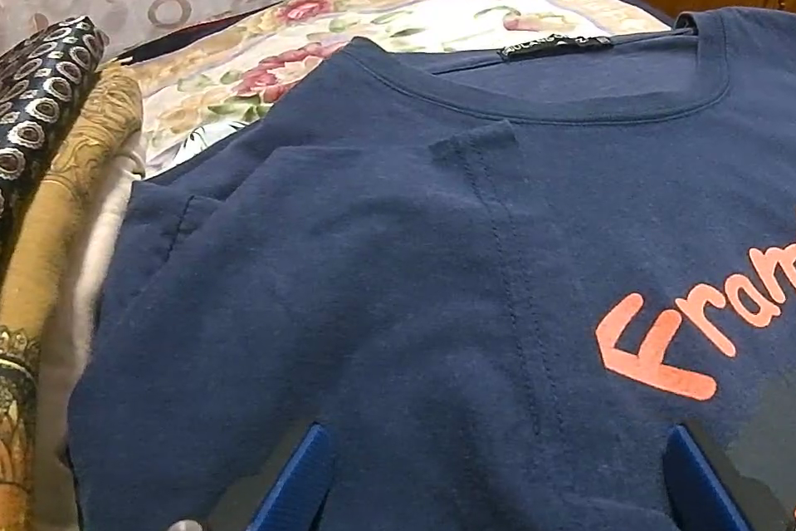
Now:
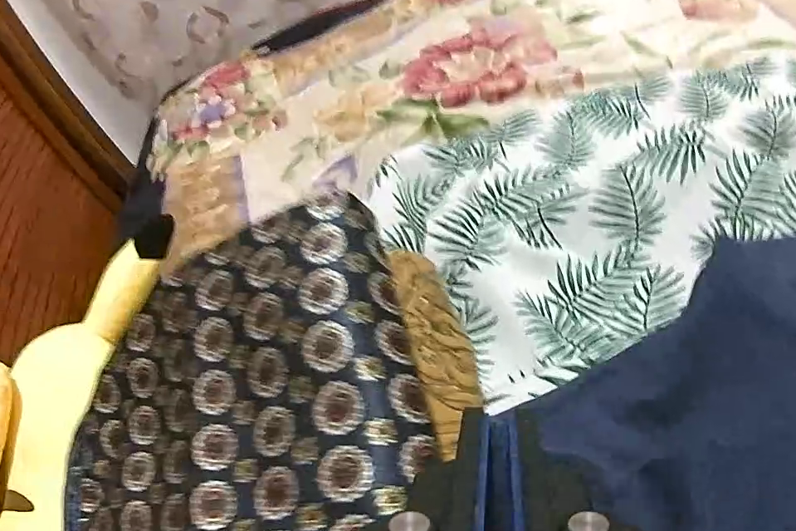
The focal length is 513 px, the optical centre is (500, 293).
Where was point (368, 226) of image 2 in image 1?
[98, 39]
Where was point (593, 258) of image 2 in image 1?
hidden
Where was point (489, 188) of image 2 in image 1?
hidden
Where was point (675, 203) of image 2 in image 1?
hidden
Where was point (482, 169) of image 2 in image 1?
hidden
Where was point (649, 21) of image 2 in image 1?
[470, 33]
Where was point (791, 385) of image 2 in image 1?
[400, 129]
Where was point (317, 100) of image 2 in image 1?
[164, 102]
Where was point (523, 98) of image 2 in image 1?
hidden
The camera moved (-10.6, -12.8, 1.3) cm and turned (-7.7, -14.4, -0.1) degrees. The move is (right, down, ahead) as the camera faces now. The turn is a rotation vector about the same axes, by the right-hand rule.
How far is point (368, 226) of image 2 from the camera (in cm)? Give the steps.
Match in image 1: (98, 39)
Lens distortion: too large to triangulate
Depth ≈ 18.6 cm
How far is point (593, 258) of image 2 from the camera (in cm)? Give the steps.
Match in image 1: hidden, so can't triangulate
Depth ≈ 48.9 cm
